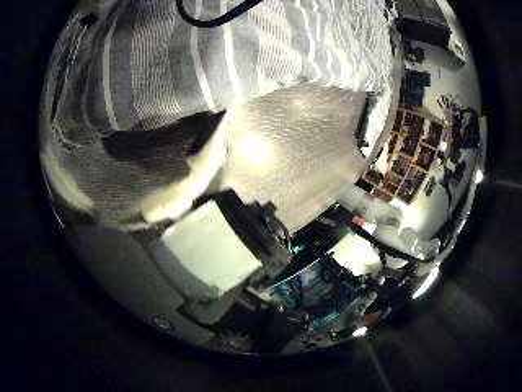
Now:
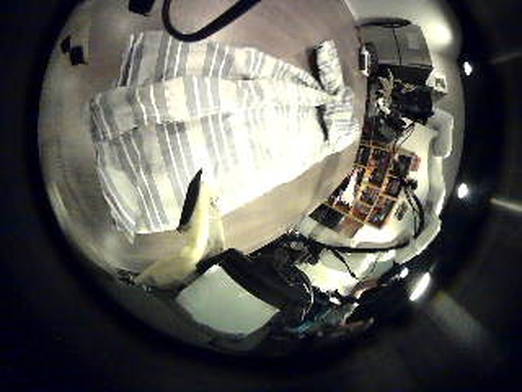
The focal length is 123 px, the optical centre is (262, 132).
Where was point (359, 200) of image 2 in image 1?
[390, 170]
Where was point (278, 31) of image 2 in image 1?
out of view
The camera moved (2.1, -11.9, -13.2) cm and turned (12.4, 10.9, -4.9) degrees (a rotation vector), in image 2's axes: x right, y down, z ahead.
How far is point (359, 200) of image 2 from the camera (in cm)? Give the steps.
Same point in image 1: (390, 170)
Lens distortion: too large to triangulate
Depth ≈ 175.6 cm
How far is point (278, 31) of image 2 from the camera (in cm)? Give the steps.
Same point in image 1: out of view, so can't triangulate
Depth ≈ 19.8 cm
